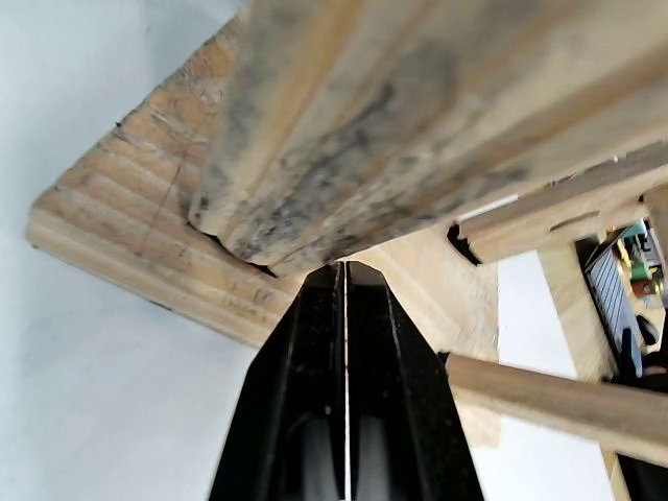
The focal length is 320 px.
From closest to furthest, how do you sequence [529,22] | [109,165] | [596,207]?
[529,22]
[109,165]
[596,207]

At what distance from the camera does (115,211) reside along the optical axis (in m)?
0.096

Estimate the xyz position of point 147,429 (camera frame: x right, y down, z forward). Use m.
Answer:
(-0.060, 0.052, 0.098)

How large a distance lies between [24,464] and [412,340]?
0.344ft

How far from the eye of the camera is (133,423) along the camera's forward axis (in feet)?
0.317

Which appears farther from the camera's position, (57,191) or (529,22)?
(57,191)

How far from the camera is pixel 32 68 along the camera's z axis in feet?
0.332

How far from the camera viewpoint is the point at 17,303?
0.087 metres

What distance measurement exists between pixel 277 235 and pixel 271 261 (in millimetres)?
21

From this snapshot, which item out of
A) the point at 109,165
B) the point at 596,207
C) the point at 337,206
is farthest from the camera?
the point at 596,207

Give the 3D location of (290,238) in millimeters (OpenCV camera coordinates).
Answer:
(-14, -7, 87)

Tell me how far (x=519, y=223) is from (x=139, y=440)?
0.210m

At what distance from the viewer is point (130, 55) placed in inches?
4.79

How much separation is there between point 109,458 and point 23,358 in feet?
0.121

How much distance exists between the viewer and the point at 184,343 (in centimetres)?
10.3

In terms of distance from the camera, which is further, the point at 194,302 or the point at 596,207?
the point at 596,207

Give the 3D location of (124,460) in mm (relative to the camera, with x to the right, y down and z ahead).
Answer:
(-64, 59, 94)

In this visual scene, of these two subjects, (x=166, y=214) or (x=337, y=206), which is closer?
(x=337, y=206)

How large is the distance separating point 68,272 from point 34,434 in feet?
0.144

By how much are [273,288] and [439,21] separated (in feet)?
0.297

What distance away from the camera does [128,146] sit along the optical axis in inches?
4.01

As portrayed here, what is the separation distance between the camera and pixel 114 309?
0.317ft

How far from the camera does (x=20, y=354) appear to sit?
0.279 ft
